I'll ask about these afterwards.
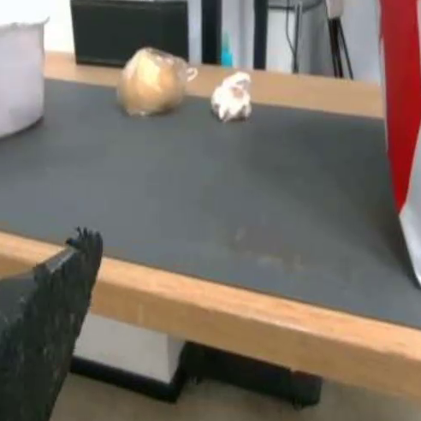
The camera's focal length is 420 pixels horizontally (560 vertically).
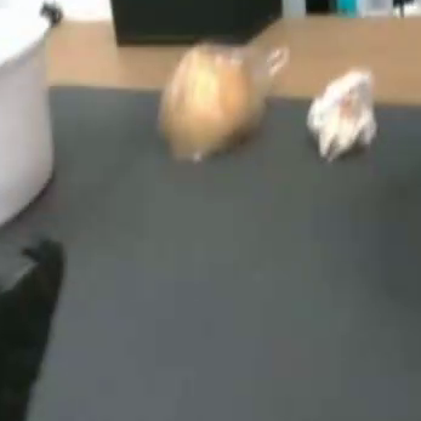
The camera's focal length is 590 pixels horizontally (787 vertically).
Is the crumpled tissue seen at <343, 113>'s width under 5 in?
Yes
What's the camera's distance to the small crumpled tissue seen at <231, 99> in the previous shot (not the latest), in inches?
21.8
